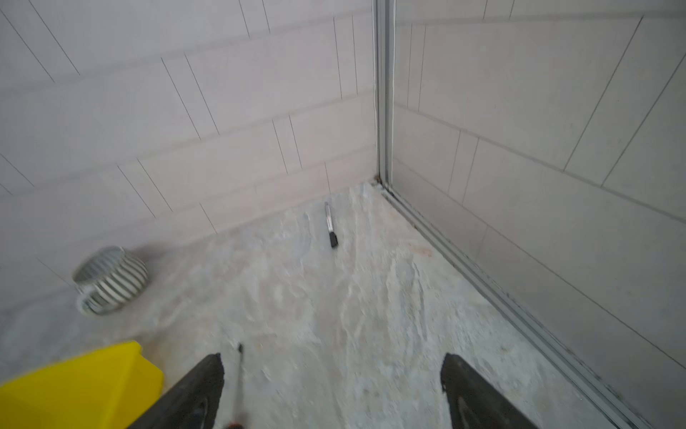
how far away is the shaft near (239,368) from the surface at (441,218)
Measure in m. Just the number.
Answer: 0.430
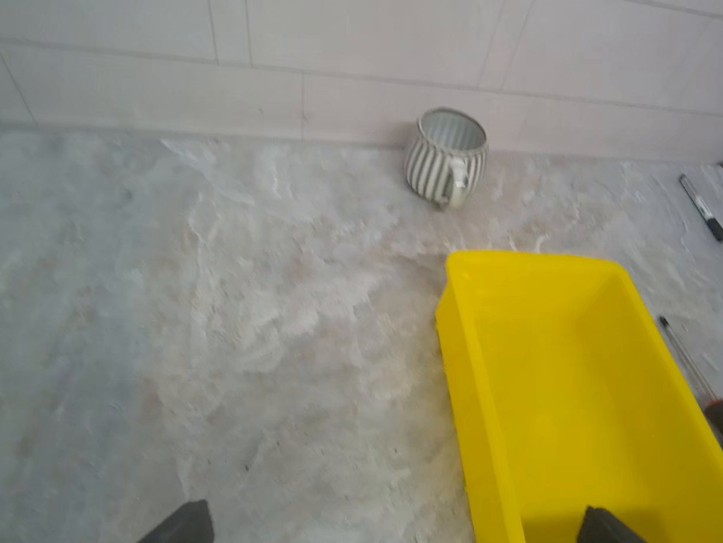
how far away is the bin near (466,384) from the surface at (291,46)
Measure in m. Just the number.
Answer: 0.377
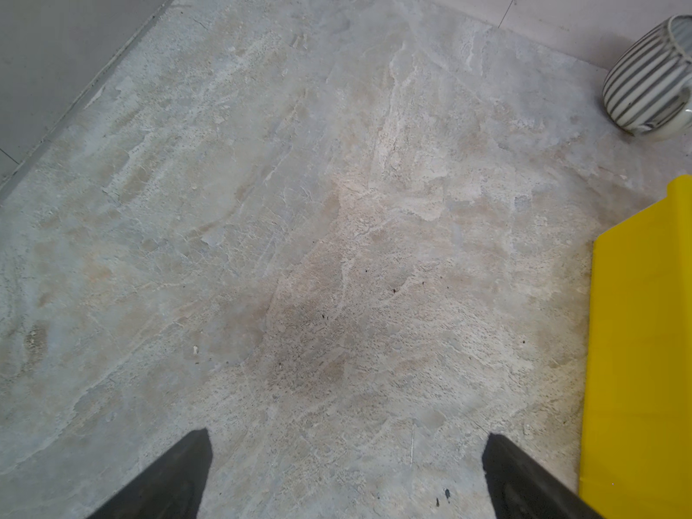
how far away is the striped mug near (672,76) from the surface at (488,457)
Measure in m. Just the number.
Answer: 0.366
